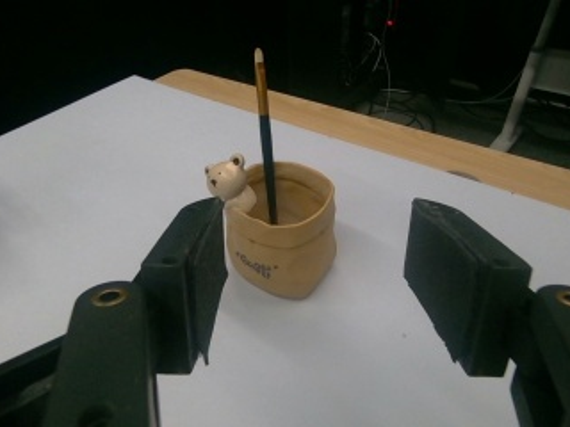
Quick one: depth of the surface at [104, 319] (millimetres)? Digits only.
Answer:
62
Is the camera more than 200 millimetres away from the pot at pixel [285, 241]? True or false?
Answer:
true
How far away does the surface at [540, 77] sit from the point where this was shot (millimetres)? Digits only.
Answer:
1429
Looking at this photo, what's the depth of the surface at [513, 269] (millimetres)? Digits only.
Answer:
70
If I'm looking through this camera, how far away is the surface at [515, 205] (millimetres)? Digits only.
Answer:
348
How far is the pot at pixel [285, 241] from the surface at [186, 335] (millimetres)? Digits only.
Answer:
174
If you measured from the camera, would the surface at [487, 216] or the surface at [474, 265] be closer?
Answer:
surface at [474, 265]
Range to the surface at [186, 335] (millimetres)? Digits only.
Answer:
75
